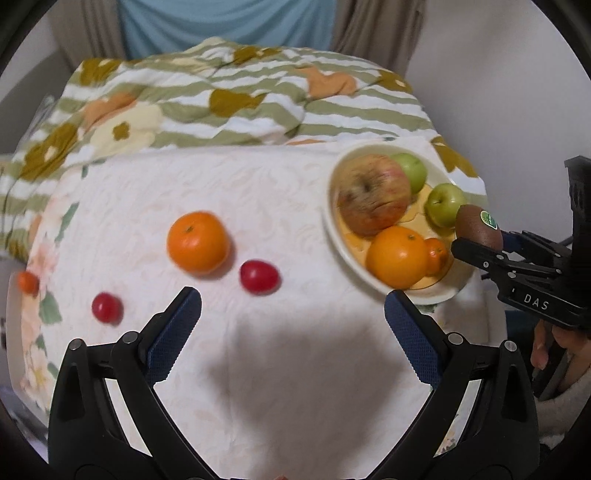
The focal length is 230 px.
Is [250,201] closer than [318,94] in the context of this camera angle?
Yes

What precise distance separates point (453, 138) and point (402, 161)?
807 millimetres

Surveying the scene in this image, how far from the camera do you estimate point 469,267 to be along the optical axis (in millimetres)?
190

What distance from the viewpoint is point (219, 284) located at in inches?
7.79

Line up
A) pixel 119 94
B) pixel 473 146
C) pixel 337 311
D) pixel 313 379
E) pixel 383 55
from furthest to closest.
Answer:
1. pixel 383 55
2. pixel 473 146
3. pixel 119 94
4. pixel 337 311
5. pixel 313 379

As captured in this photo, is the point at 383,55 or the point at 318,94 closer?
the point at 318,94

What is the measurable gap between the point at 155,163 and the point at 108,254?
136 mm

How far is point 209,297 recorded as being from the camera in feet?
0.626

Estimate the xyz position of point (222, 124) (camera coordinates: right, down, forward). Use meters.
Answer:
(-0.194, -0.276, 0.555)

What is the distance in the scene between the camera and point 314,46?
108.5 centimetres

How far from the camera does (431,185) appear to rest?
26.4 cm

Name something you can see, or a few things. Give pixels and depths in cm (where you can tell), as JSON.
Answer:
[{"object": "red apple", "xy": [373, 199], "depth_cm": 18.4}, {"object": "green-striped quilt", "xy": [240, 96], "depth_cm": 57.8}, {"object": "tiny orange fruit", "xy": [28, 283]}, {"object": "brown kiwi", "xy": [478, 225], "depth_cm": 14.4}, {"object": "cream bowl", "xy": [334, 236], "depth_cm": 19.2}, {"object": "small orange", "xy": [438, 255], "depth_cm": 18.9}]

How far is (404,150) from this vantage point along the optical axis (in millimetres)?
260

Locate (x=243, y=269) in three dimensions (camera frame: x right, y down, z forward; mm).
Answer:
(-43, 37, 186)

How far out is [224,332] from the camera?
6.99 inches

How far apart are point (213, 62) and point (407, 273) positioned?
3.356 ft

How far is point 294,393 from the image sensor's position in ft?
0.516

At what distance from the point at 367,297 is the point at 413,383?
10.8 cm
